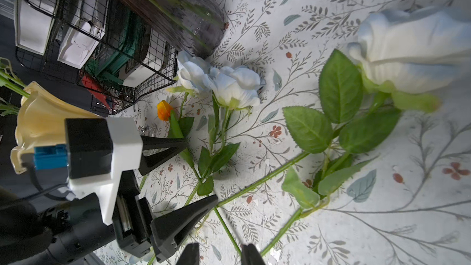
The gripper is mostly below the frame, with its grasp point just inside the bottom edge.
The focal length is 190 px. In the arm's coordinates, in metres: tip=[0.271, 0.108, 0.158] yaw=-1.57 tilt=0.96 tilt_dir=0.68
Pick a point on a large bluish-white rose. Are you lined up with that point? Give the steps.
Large bluish-white rose: at (421, 46)
Spot straight below the gripper: (222, 253)
Error right in the image: about 0.097 m
Error up in the image: about 0.119 m
Image right, in the arm's axes = (cos(yaw), sin(yaw)) = (cos(-1.57), sin(-1.57)) = (0.001, -1.000)
Image up, in the arm's axes = (-sin(yaw), cos(yaw)) = (1.000, 0.001)
Move = error right * image right + error up * image up = 0.097 * (0.001, -1.000) + 0.119 * (1.000, 0.001) = (0.119, -0.097) m
New position = tip + move = (0.271, 0.108) + (0.119, -0.097) = (0.390, 0.011) m
Distance to move = sqrt(0.119^2 + (-0.097)^2) = 0.154 m
Lined up (within 0.02 m)? 0.154 >= 0.02, so no
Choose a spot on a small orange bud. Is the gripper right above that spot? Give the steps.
Small orange bud: at (163, 110)
Spot straight below the gripper: (222, 253)
Error right in the image: about -0.267 m
Error up in the image: about 0.184 m
Image right, in the arm's axes = (cos(yaw), sin(yaw)) = (cos(-1.57), sin(-1.57)) = (0.001, -1.000)
Image up, in the arm's axes = (-sin(yaw), cos(yaw)) = (1.000, 0.001)
Move = error right * image right + error up * image up = -0.267 * (0.001, -1.000) + 0.184 * (1.000, 0.001) = (0.184, 0.267) m
New position = tip + move = (0.271, 0.108) + (0.184, 0.267) = (0.455, 0.375) m
Distance to move = sqrt(0.184^2 + 0.267^2) = 0.324 m
Lined up (within 0.02 m)? 0.324 >= 0.02, so no
